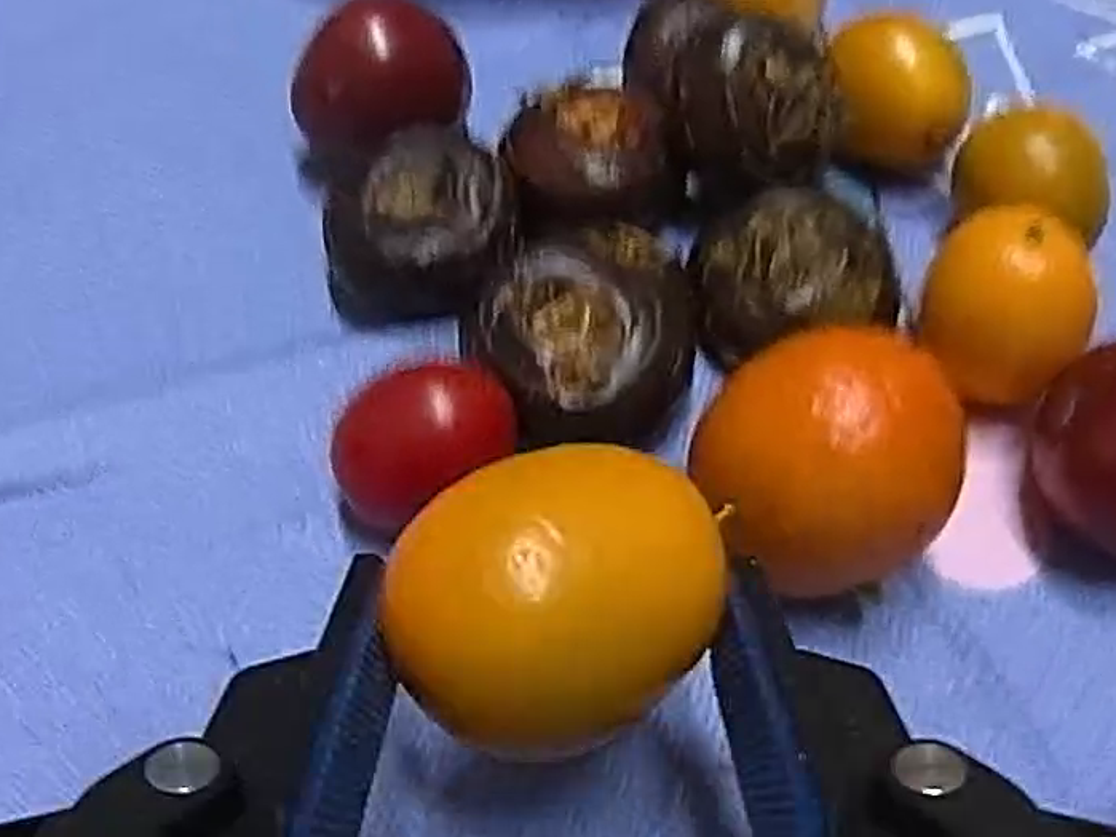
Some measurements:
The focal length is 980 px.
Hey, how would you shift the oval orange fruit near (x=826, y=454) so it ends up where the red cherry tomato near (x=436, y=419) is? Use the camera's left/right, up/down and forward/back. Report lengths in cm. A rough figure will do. Left: 6cm, then up: 0cm, then forward: 2cm.
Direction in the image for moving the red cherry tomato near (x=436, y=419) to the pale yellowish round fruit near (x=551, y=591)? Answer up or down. Down.
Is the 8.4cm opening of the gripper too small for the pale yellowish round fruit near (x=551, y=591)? Nope.
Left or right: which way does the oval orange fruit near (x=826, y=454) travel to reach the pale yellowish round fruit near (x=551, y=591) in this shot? Left.
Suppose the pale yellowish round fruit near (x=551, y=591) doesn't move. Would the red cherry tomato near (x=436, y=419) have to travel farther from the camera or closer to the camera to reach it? Closer.
